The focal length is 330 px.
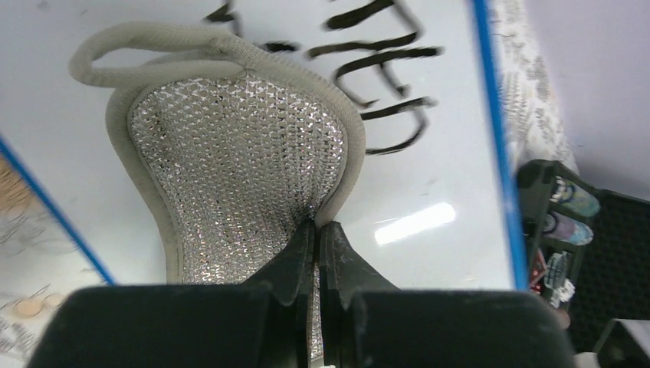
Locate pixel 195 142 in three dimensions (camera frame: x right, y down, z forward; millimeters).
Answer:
(-50, -17, 127)

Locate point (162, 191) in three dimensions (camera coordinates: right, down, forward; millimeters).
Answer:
(-69, 2, 138)

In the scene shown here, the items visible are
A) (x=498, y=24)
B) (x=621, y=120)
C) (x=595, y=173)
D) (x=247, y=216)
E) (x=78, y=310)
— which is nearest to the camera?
(x=78, y=310)

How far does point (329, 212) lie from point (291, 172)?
2.3 centimetres

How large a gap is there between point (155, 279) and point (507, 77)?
475 mm

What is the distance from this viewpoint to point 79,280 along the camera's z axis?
0.633ft

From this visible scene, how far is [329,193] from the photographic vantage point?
5.25 inches

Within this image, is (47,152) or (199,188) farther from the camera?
(47,152)

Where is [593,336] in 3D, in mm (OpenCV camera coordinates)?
(492, 275, 601)

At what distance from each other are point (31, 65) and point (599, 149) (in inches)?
32.15

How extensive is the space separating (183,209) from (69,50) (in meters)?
0.116

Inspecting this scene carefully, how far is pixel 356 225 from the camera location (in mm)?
150

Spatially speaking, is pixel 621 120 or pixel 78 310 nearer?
pixel 78 310

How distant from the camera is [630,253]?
0.601 m

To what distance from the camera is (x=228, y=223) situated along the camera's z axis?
14.5 cm

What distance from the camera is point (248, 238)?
148mm

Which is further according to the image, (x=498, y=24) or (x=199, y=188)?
(x=498, y=24)

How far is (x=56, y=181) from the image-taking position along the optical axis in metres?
0.179

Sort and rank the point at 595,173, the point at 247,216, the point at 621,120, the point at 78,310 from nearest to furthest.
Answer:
the point at 78,310
the point at 247,216
the point at 621,120
the point at 595,173

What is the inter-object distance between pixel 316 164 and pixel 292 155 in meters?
0.010

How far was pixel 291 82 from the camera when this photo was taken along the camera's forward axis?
0.114m

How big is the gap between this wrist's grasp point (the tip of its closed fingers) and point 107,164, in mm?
138

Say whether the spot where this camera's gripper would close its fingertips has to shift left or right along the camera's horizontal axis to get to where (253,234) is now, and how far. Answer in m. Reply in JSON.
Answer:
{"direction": "left", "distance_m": 0.031}

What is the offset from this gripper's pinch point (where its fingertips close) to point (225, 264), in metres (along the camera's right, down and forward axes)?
(-0.045, 0.018, 0.006)

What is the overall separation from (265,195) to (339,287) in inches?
2.81

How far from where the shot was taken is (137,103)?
0.120 metres

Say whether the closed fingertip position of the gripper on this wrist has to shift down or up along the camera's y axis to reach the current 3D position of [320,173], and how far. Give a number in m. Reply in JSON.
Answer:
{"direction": "up", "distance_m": 0.024}
